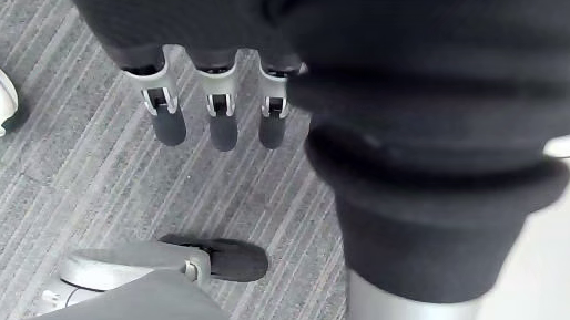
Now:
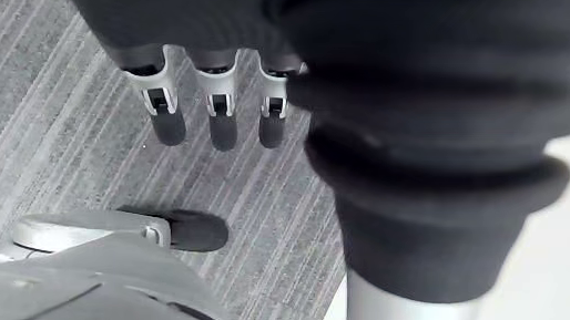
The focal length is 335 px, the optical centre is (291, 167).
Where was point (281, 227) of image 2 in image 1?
[323, 258]
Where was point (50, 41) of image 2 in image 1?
[106, 82]
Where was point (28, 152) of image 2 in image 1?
[84, 183]
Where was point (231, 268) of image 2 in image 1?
[271, 299]
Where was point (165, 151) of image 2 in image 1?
[208, 181]
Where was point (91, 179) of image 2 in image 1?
[139, 209]
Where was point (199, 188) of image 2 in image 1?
[239, 217]
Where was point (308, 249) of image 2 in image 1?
hidden
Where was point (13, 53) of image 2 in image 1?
[74, 94]
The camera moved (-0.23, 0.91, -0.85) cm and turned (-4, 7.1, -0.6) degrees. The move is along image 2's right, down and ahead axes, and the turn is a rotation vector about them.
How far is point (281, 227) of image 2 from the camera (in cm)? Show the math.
Match in image 1: (323, 258)
Lens distortion: small
With the camera's turn undone = (323, 258) rotated by (4, -7.1, 0.6) degrees = (280, 233)
Parallax in y = 233 − 227 = 6 px, too small to triangulate
Depth by eye ≈ 62.7 cm
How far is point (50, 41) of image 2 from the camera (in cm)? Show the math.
Match in image 1: (106, 82)
Lens distortion: small
With the camera's turn undone = (106, 82) rotated by (4, -7.1, 0.6) degrees = (44, 46)
Parallax in x = 44 − 50 = -6 px, too small to triangulate
Depth by eye ≈ 50.1 cm
